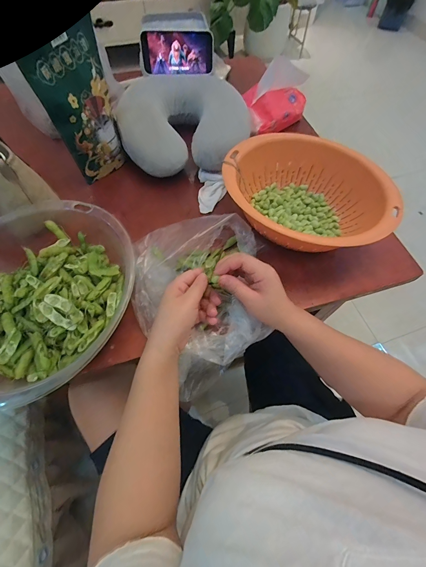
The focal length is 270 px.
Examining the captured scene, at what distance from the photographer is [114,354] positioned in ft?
1.26

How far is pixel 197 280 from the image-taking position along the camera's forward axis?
366mm

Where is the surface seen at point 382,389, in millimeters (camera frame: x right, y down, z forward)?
(210, 132, 333)

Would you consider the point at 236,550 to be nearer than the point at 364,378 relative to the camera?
Yes

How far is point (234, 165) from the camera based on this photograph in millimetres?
436

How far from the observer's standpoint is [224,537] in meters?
0.19

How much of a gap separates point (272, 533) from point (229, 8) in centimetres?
229.8

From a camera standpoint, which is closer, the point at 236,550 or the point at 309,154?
the point at 236,550

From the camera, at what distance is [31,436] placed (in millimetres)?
596

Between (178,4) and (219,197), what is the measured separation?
5.789ft

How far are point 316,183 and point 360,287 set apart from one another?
0.698 ft

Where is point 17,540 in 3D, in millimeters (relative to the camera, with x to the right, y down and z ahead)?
(-356, 469, 490)

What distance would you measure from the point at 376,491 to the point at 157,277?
12.24 inches

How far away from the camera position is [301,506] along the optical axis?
19.2 cm

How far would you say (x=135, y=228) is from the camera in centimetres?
50.5

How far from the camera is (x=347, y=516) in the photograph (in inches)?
7.00

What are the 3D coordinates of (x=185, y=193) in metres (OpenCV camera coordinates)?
(-0.053, -0.174, 0.522)

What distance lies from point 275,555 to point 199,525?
0.264 ft

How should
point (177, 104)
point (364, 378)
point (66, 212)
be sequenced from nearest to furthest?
point (364, 378)
point (66, 212)
point (177, 104)

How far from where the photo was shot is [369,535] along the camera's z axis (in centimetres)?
16.4

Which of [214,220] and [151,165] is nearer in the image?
[214,220]

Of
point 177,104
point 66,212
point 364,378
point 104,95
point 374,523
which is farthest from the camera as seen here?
point 177,104

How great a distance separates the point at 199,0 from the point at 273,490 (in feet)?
7.16
